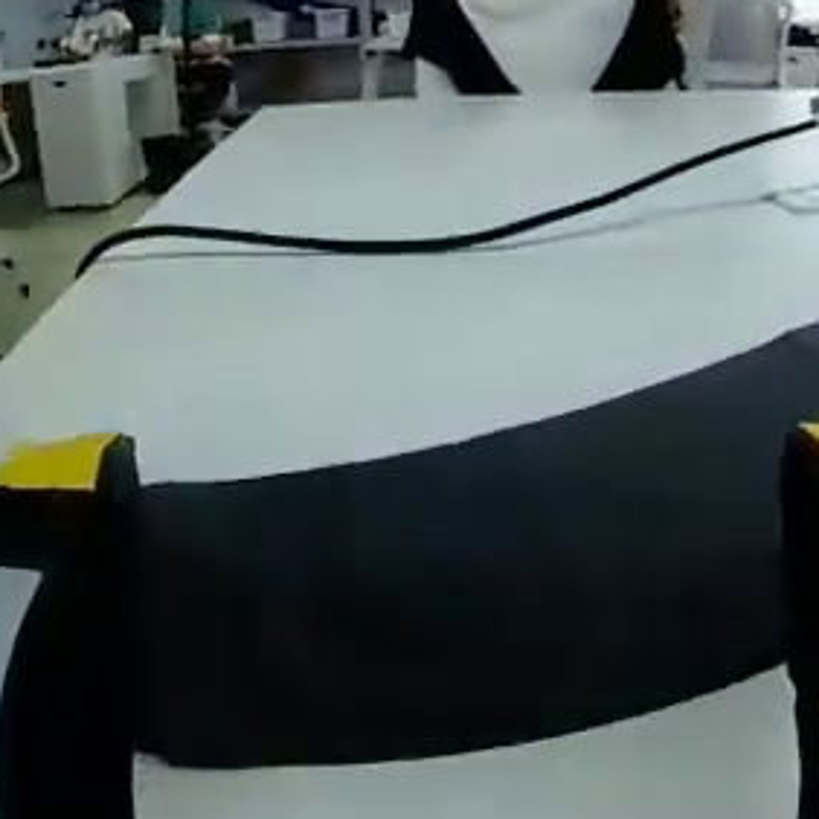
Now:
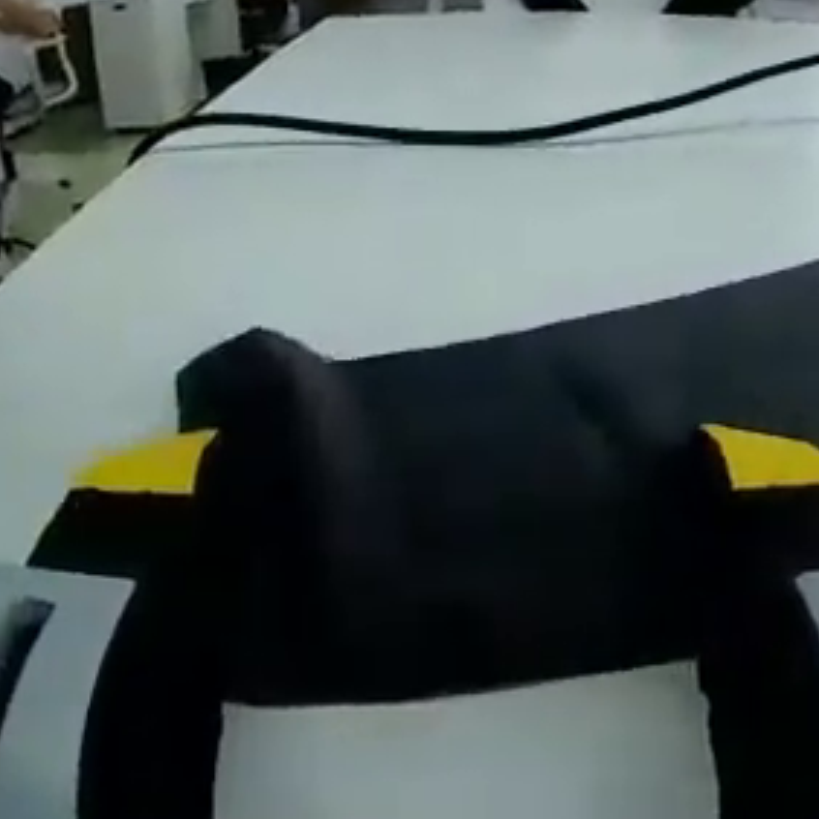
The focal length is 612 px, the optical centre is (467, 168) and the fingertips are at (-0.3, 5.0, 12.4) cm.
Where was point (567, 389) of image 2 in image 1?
[495, 496]
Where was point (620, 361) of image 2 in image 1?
[543, 469]
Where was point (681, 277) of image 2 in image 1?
[602, 383]
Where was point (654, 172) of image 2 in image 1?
[585, 268]
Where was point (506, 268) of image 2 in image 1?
[439, 381]
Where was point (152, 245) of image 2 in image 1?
[104, 362]
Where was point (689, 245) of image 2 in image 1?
[616, 344]
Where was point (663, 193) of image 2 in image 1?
[587, 296]
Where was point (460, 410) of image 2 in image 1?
[398, 518]
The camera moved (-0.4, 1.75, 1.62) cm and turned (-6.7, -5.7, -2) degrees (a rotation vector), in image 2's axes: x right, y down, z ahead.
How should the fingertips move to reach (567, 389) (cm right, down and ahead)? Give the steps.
Match in image 1: (495, 496)
Lens distortion: too large to triangulate
Depth by eye ≈ 13.8 cm
Right of the camera ≈ 2.4 cm
Down from the camera ≈ 5.3 cm
From the fingertips = (right, down, depth) - fingertips = (2.4, 5.3, 13.8) - (-0.3, 5.0, 12.4) = (2.7, 0.3, 1.4) cm
Between the fingers? maybe
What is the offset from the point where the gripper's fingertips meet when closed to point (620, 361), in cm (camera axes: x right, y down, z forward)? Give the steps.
Match in image 1: (543, 469)
Lens distortion: too large to triangulate
Depth by eye ≈ 14.7 cm
Right of the camera ≈ 3.9 cm
Down from the camera ≈ 4.9 cm
From the fingertips = (right, down, depth) - fingertips = (3.9, 4.9, 14.7) - (-0.3, 5.0, 12.4) = (4.2, -0.1, 2.3) cm
Between the fingers? no
